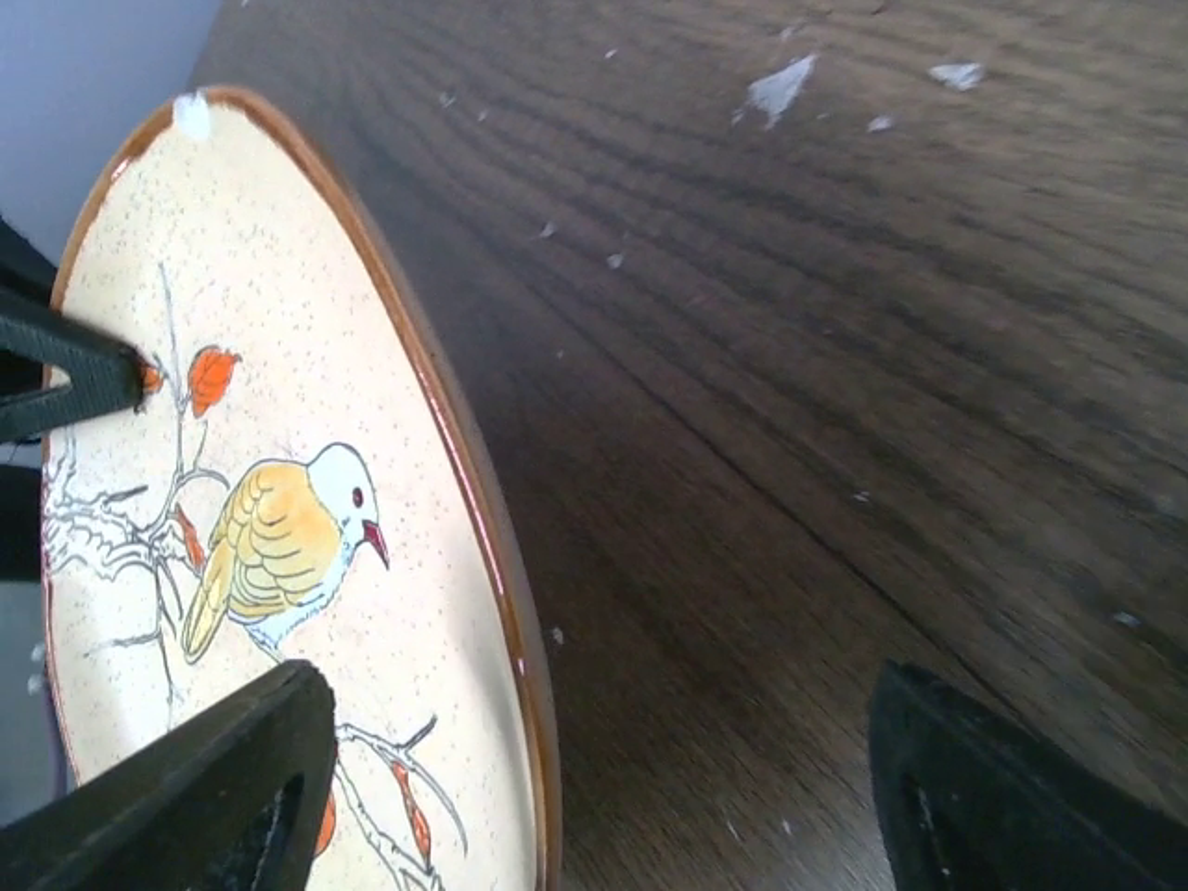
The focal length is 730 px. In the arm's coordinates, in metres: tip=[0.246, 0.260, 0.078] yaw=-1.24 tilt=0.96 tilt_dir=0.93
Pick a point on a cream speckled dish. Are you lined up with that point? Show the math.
Cream speckled dish: at (294, 500)
Where the gripper would land if it went straight down: (602, 706)
Gap right in the image ≈ -0.074 m
Gap up in the image ≈ 0.038 m
Image right, in the arm's axes = (cos(yaw), sin(yaw)) = (cos(-1.24), sin(-1.24)) = (0.325, -0.946)
Image up, in the arm's axes = (-sin(yaw), cos(yaw)) = (0.946, 0.325)
Move = gap right × image right + gap up × image up = -0.074 × (0.325, -0.946) + 0.038 × (0.946, 0.325) = (0.012, 0.082) m
Goal = tip + move = (0.246, 0.260) + (0.012, 0.082) = (0.258, 0.342) m
Length of the move = √(0.012² + 0.082²) = 0.083 m
Lined up (within 0.02 m)? 0.083 ≥ 0.02, so no
